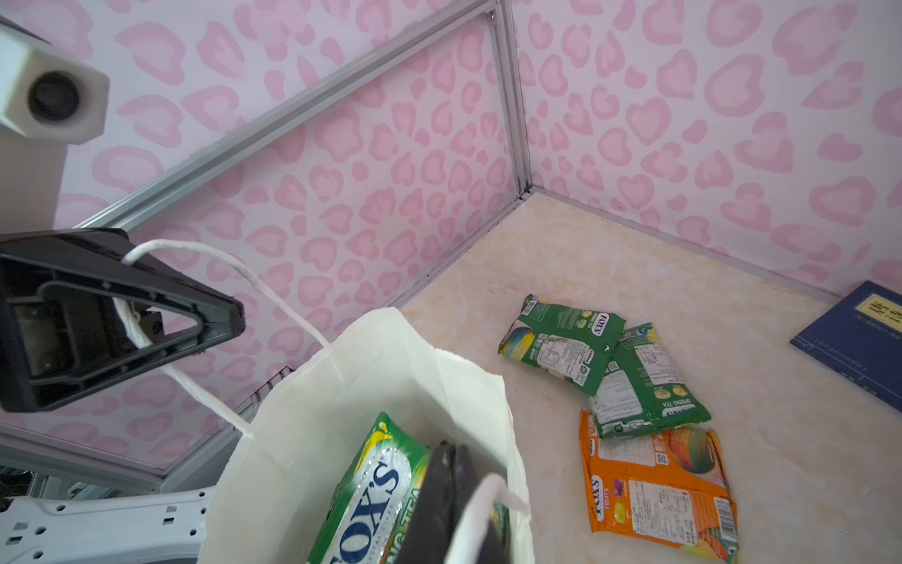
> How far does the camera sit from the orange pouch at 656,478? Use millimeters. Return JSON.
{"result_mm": 364}
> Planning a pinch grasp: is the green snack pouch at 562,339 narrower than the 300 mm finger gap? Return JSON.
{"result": true}
